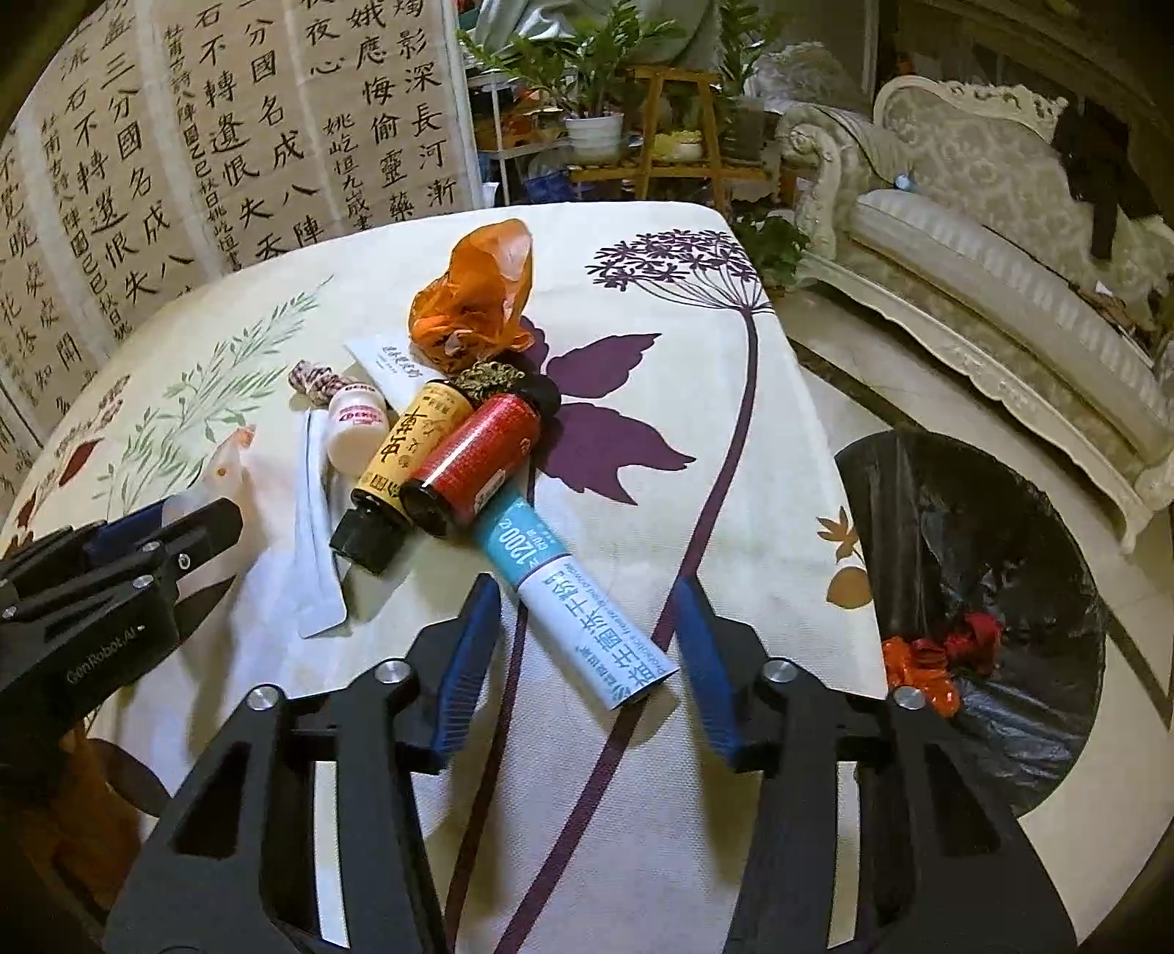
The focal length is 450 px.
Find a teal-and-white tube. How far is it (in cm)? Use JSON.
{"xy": [580, 610], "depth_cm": 11.4}
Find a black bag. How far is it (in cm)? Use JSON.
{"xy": [918, 500], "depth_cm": 27.3}
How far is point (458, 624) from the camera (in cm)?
9.3
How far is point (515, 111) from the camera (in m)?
1.059
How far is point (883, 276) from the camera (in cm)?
110.6
